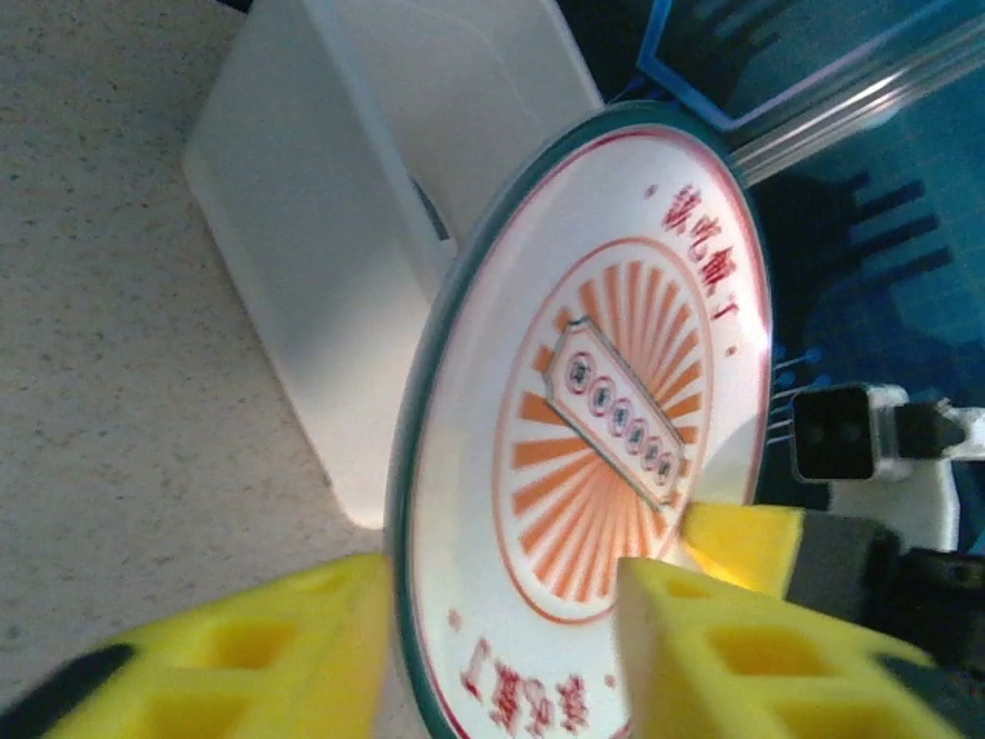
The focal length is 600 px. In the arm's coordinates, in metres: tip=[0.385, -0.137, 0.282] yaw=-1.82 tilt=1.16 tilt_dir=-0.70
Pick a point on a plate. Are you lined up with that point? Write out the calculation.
Plate: at (587, 396)
Spot straight below the gripper: (414, 601)
Offset right in the image ≈ 0.050 m
Offset up in the image ≈ 0.056 m
Image right, in the arm's axes = (cos(yaw), sin(yaw)) = (cos(-1.82), sin(-1.82)) = (-0.247, -0.969)
Image up, in the arm's axes = (-sin(yaw), cos(yaw)) = (0.969, -0.247)
Move = offset right * image right + offset up * image up = 0.050 * (-0.247, -0.969) + 0.056 * (0.969, -0.247) = (0.042, -0.062) m
New position = tip + move = (0.385, -0.137) + (0.042, -0.062) = (0.427, -0.199) m
Distance to move = sqrt(0.042^2 + (-0.062)^2) = 0.075 m
Lined up (within 0.02 m)? 0.075 >= 0.02, so no
